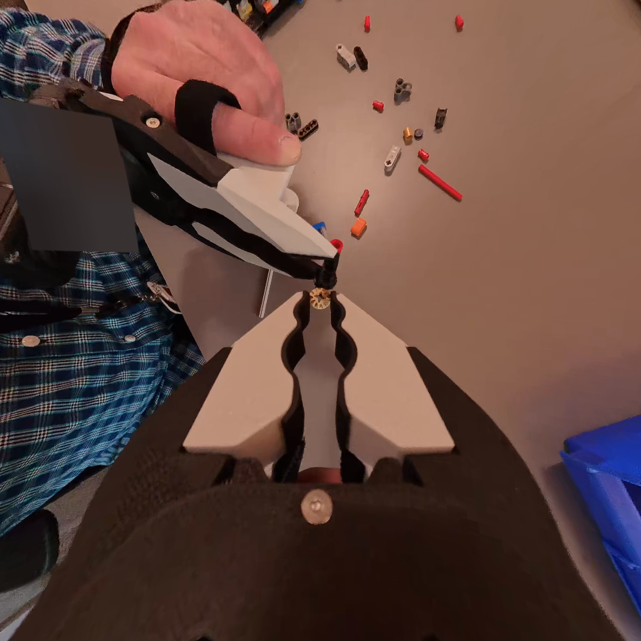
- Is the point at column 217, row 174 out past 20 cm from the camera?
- no
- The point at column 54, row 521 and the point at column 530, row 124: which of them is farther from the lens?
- the point at column 54, row 521
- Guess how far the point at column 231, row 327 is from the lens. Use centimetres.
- 27.5 cm
